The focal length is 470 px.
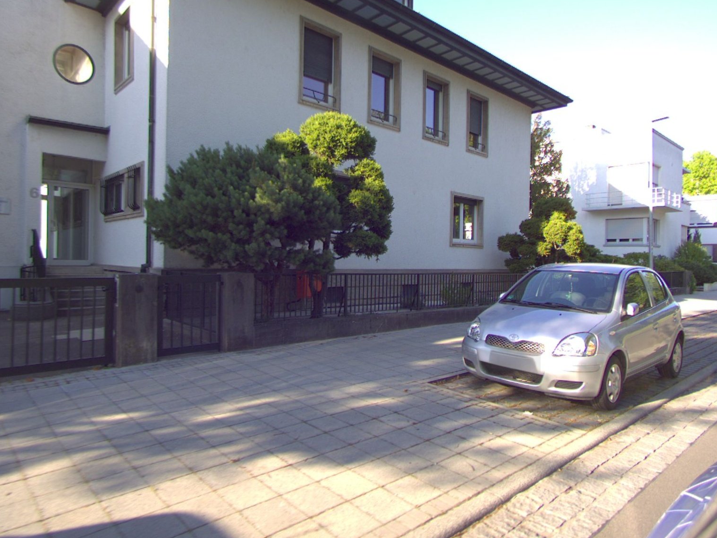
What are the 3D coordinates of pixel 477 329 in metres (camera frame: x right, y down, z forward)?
(1.47, 0.72, 6.05)

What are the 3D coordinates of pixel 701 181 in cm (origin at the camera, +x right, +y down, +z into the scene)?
(3968, -986, 5818)

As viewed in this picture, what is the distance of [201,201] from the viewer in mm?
6621

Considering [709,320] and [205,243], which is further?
[709,320]

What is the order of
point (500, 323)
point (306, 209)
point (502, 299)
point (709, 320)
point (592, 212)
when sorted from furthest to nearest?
point (592, 212)
point (709, 320)
point (306, 209)
point (502, 299)
point (500, 323)

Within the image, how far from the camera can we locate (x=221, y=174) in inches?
290

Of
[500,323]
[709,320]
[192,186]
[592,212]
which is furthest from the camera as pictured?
[592,212]

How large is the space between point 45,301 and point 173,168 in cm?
425

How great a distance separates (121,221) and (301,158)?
17.8 feet

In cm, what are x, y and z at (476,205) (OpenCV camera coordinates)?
(415, -217, 1708)

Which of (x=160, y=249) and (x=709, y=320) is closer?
(x=160, y=249)

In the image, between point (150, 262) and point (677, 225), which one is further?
point (677, 225)

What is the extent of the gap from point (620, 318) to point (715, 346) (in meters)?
5.59

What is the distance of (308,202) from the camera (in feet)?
23.8

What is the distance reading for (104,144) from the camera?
11.7 m

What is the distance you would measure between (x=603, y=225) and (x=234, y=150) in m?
30.5

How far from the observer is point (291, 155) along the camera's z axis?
8.52 m

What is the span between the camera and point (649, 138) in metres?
30.4

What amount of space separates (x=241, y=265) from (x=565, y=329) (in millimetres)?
4644

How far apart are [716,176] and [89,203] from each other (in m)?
67.6

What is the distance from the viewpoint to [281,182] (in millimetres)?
7123

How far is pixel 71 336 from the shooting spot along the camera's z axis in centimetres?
756

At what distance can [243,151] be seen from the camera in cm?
794
